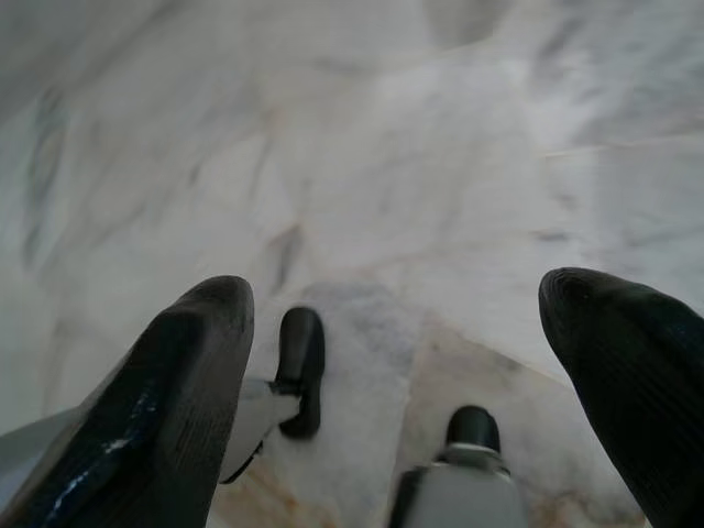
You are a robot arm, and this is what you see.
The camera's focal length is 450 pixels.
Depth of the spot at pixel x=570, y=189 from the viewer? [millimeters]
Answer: 654 millimeters
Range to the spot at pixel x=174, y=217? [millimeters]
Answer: 849 millimeters
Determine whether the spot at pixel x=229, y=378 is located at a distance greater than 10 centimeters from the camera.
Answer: no
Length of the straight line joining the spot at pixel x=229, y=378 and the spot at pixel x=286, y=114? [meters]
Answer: 0.813 meters
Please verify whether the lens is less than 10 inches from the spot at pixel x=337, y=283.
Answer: no
